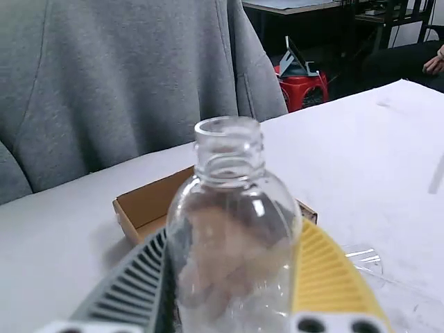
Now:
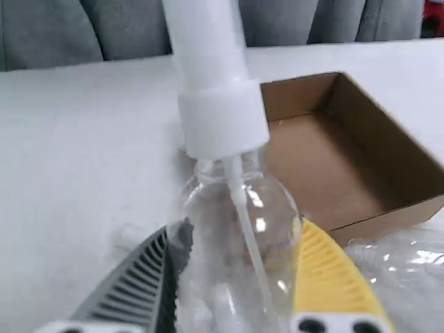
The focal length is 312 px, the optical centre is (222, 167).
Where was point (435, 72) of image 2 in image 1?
[302, 131]
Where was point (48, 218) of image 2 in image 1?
out of view
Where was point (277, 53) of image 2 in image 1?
[180, 150]
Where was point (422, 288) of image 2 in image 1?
hidden
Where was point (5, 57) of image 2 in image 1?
out of view
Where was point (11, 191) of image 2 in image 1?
out of view
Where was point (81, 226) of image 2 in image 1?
out of view
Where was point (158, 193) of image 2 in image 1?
hidden
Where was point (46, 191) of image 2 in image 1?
out of view
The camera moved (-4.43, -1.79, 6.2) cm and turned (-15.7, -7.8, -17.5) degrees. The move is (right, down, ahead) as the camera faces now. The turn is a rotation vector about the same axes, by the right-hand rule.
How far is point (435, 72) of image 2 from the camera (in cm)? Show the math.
Match in image 1: (302, 131)
Lens distortion: small
With the camera's turn undone = (302, 131) rotated by (15.7, 7.8, 17.5) degrees = (378, 73)
Shift in x = 378 - 435 = -57 px
Pixels from centre = 378 - 222 = 156 px
Depth = (focal length * move right - pixels from centre * move ahead) / shift = (312 * (-4.43) - 156 * 6.2) / (-57) = (-1382.16 - 967.2) / (-57) = -2349.36 / (-57) = 41.2 cm
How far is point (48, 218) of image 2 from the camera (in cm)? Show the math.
Match in image 1: out of view, so can't triangulate
Estimated depth ≈ 24.3 cm
